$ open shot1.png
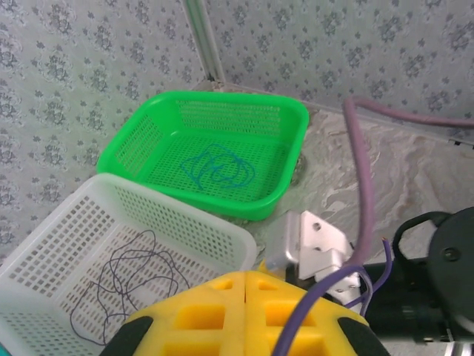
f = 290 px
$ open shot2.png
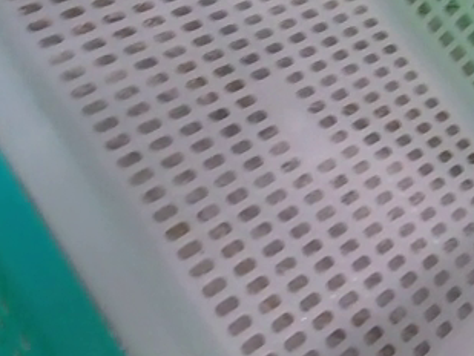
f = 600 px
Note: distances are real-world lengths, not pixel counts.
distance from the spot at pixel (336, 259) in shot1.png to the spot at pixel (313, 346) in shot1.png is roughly 13.7 centimeters
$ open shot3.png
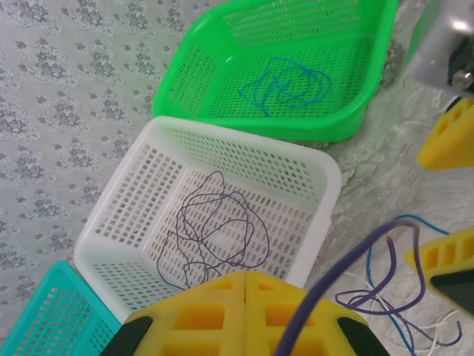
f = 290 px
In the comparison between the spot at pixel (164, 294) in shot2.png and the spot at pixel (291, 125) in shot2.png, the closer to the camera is the spot at pixel (164, 294) in shot2.png.
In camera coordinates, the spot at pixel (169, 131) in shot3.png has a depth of 47.5 centimeters.
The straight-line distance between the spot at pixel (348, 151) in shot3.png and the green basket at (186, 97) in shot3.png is 32.1 centimeters.
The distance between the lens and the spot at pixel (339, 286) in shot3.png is 33.2 centimeters.
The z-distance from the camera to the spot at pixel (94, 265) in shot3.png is 42.5 centimeters.
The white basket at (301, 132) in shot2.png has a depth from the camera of 29.1 centimeters.
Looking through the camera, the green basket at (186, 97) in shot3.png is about 55.7 centimeters away.
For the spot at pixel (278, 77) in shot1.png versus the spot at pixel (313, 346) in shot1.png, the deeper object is the spot at pixel (278, 77) in shot1.png.
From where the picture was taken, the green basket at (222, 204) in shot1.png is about 43.7 centimeters away.
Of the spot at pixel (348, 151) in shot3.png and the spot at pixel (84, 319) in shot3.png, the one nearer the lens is the spot at pixel (348, 151) in shot3.png.
